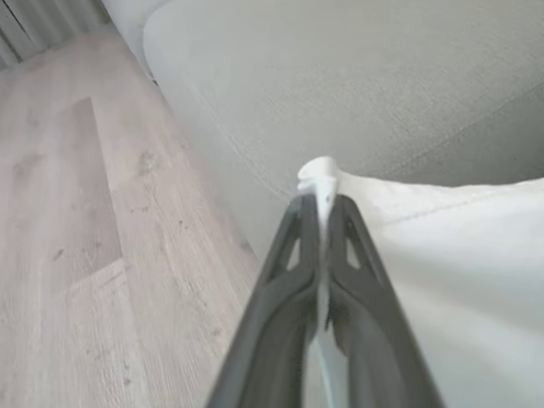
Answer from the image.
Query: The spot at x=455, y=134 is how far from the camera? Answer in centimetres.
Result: 43.8 centimetres
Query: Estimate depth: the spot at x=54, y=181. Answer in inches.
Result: 58.4 inches
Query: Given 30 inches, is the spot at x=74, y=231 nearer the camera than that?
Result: no
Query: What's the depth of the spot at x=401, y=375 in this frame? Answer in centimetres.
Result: 6.3 centimetres
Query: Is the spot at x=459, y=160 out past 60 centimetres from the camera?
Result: no
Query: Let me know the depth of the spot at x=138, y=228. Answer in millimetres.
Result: 1124 millimetres
